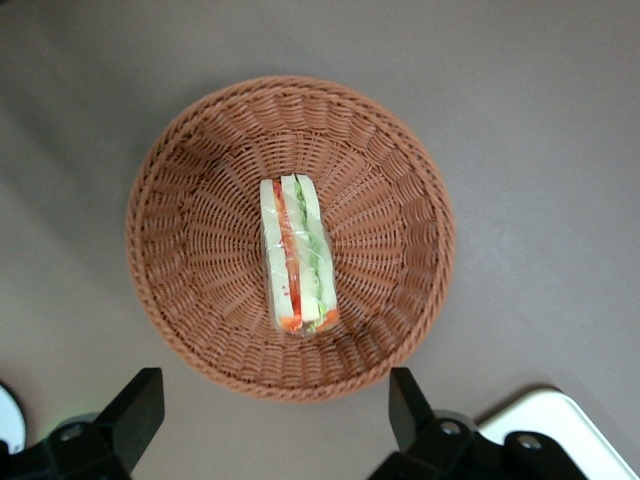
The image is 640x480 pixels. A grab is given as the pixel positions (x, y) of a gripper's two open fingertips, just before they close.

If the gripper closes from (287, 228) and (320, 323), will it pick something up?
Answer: No

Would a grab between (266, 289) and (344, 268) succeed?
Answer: Yes

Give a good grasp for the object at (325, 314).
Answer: [[255, 287], [354, 265]]

